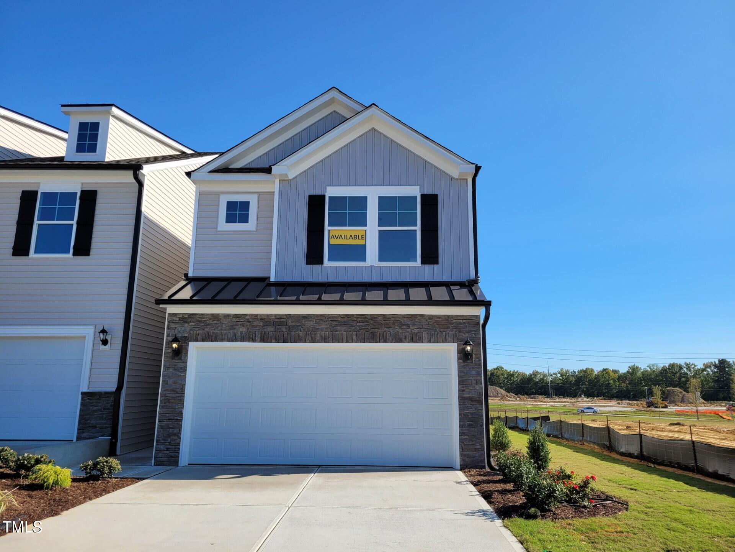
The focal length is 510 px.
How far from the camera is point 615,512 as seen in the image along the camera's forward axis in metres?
6.44

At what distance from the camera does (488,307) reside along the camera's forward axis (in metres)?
9.43

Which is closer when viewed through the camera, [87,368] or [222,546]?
[222,546]

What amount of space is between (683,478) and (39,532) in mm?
10786

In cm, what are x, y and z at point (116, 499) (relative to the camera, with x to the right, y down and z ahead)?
(-334, 297, 674)

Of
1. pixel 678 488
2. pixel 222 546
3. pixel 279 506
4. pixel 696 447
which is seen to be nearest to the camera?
pixel 222 546

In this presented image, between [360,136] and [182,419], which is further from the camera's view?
[360,136]

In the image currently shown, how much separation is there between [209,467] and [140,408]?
3363 millimetres

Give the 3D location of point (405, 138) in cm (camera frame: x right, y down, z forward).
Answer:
(83, -298, 1102)

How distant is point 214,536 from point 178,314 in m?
5.31

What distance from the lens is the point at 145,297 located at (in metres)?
11.7

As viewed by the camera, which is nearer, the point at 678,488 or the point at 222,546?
the point at 222,546

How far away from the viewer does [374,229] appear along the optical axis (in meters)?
10.7

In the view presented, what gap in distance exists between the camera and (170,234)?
43.2ft

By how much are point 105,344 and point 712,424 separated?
35.2 m

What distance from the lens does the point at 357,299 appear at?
31.2ft

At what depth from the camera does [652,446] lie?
477 inches

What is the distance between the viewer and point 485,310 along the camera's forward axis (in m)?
9.59

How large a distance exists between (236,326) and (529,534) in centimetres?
626

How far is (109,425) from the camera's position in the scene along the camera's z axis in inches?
408

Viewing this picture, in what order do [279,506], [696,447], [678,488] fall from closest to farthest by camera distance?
1. [279,506]
2. [678,488]
3. [696,447]

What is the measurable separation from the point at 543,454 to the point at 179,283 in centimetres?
817

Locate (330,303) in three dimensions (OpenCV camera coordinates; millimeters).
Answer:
(-697, 511, 9453)
